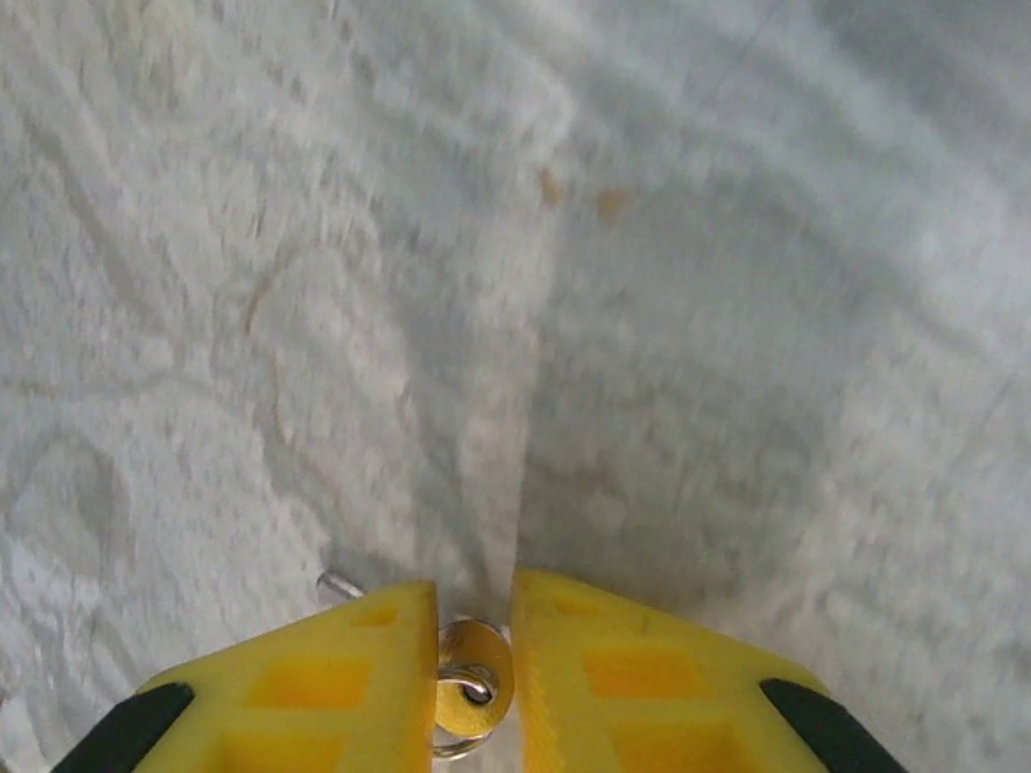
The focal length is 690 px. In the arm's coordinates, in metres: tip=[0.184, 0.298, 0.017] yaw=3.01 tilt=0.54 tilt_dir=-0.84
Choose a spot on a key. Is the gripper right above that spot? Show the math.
Key: pixel (469, 681)
Spot straight below the gripper: (487, 598)
Offset right in the image ~ 0.000 m
Offset up in the image ~ -0.009 m
Image right, in the arm's axes = (cos(yaw), sin(yaw)) = (cos(3.01), sin(3.01)) = (-0.991, 0.131)
Image up, in the arm's axes = (-sin(yaw), cos(yaw)) = (-0.131, -0.991)
Move = offset right * image right + offset up * image up = 0.000 * (-0.991, 0.131) + (-0.009) * (-0.131, -0.991) = (0.001, 0.009) m
New position = tip + move = (0.184, 0.298) + (0.001, 0.009) = (0.185, 0.307) m
Distance to move = sqrt(0.001**2 + 0.009**2) = 0.009 m
Lined up (within 0.02 m)? 0.009 < 0.02, so yes
